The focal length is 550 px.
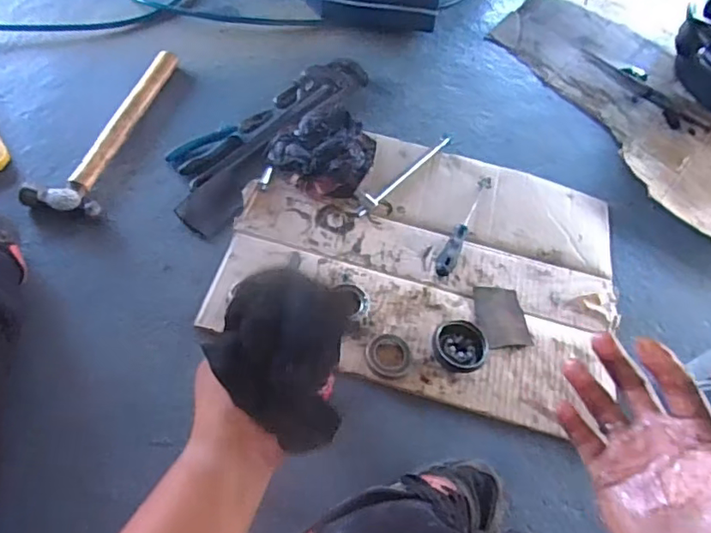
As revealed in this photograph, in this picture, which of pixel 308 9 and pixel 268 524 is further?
pixel 308 9

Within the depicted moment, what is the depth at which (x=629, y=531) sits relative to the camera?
377 millimetres

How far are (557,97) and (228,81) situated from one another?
643 millimetres

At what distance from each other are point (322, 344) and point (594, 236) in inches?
26.38

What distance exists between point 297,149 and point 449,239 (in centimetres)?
28.1

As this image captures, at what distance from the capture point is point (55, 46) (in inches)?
39.96

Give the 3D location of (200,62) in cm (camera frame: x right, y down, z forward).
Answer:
(-30.1, -39.6, 105.4)

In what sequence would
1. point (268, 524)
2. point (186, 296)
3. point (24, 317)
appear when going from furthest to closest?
point (186, 296)
point (24, 317)
point (268, 524)

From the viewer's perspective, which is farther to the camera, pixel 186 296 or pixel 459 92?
pixel 459 92

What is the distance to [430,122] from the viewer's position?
1.025m

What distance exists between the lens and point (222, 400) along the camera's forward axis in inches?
15.31

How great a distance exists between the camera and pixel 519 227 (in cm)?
90.0

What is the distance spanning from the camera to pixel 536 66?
3.860 ft

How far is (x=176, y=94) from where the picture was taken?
99.0 cm

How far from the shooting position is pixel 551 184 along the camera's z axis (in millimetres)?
980

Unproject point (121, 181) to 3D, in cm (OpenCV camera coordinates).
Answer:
(-37.5, -13.7, 86.1)

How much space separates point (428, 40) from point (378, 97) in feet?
0.700

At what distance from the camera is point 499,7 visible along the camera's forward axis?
1.297 meters

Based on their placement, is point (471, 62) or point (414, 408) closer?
point (414, 408)

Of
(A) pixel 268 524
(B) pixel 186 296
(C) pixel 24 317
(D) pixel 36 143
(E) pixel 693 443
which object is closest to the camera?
(E) pixel 693 443

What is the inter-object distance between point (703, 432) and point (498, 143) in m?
0.712

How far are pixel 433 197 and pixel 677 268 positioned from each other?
402 mm

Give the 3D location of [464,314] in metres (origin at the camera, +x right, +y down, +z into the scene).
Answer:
(0.155, 0.068, 0.806)
